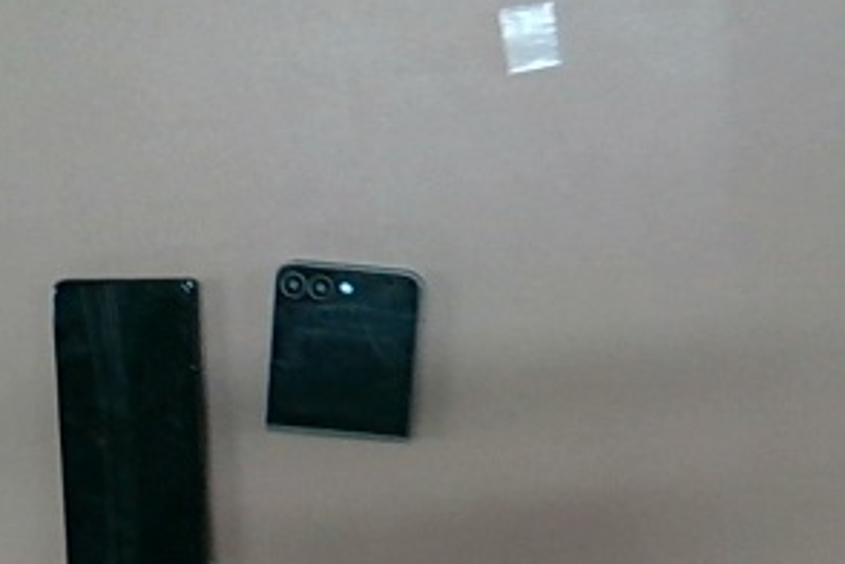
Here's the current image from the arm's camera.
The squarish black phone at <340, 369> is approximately 7 cm in width.
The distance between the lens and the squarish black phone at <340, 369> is 55 cm.
